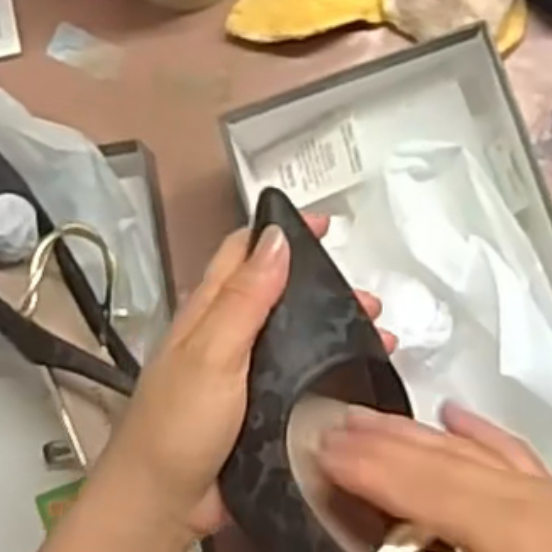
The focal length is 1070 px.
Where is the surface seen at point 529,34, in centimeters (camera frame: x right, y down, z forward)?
(15.7, -14.9, 67.1)

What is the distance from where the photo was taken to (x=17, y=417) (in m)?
0.72

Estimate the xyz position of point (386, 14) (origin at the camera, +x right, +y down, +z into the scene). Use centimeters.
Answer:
(6.9, -16.1, 67.0)

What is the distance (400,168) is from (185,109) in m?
0.16

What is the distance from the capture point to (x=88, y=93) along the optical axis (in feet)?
2.32

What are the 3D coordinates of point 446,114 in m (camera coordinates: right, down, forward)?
(0.099, -0.093, 0.623)

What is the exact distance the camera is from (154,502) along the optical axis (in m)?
0.40

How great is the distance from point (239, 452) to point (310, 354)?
0.152ft

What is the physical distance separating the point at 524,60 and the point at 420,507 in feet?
1.25

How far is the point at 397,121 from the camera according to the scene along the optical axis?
24.65 inches

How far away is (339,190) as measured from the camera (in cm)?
64.0

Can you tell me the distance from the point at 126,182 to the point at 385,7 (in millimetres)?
192

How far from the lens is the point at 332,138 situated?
0.64m

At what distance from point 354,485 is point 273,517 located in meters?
0.03

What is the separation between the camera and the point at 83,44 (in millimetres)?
708

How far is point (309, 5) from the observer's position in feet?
2.21

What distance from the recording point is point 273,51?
2.255ft

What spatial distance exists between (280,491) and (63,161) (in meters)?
0.33
